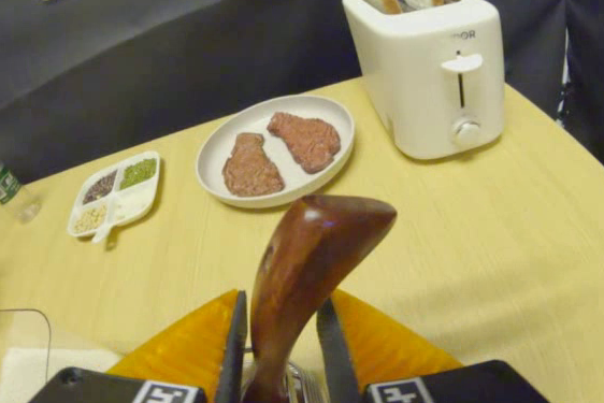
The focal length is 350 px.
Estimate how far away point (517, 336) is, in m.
0.16
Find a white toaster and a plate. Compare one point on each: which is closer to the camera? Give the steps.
White toaster: pixel (431, 58), depth ≈ 25.4 cm
Plate: pixel (312, 106), depth ≈ 46.6 cm
Depths: 25.4 < 46.6
Closer to the camera: white toaster
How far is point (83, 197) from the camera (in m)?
0.51
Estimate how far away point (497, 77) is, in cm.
26.4
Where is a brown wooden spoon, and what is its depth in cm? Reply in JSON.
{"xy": [331, 228], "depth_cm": 9.2}
